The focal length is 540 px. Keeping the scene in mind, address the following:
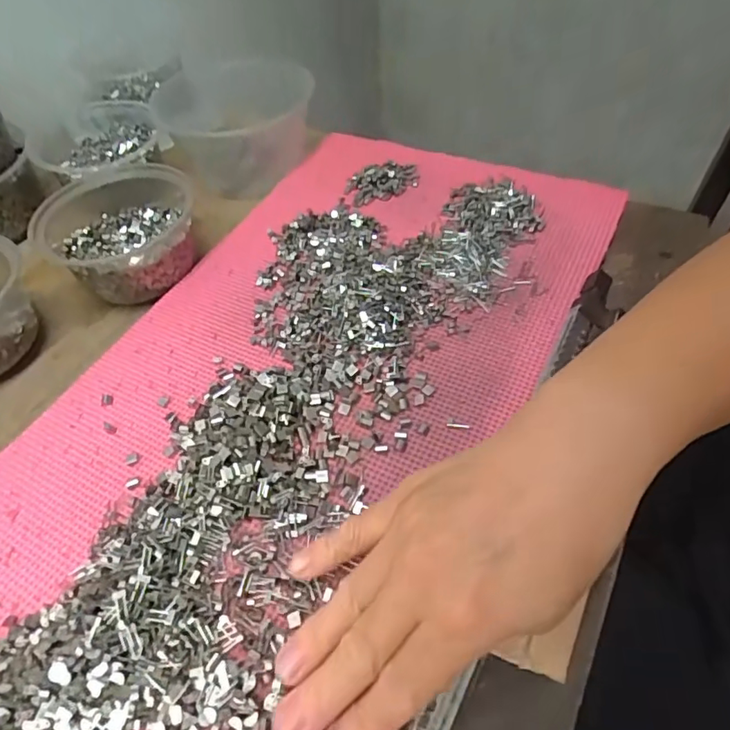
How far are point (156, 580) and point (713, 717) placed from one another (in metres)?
0.34

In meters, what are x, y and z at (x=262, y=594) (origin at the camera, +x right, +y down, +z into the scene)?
(-0.047, 0.106, 0.248)

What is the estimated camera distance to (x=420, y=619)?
192mm

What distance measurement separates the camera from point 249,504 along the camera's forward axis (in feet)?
0.90

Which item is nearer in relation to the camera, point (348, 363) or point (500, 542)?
point (500, 542)

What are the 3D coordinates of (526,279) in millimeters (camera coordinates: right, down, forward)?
(110, -58, 366)

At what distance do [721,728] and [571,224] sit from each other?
1.105 ft

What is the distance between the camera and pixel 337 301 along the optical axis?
1.174 feet

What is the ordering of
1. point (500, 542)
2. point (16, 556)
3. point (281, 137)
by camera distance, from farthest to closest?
point (281, 137), point (16, 556), point (500, 542)

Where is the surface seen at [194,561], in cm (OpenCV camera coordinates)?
(-8.2, 9.4, 25.8)

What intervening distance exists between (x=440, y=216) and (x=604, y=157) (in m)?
0.75

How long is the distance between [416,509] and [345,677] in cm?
6.8

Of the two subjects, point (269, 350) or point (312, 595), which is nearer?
point (312, 595)

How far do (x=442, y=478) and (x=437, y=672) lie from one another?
6.8 cm

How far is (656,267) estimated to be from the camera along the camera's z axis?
38.9 cm

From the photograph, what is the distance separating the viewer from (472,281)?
14.43 inches

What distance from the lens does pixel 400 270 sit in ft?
1.20

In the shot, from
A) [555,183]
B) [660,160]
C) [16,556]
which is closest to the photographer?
[16,556]

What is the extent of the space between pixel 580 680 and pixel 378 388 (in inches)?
6.72

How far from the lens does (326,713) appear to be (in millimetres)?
203

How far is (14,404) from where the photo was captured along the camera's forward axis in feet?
1.17

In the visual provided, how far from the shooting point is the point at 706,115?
3.300 ft

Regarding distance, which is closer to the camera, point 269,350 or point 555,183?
point 269,350
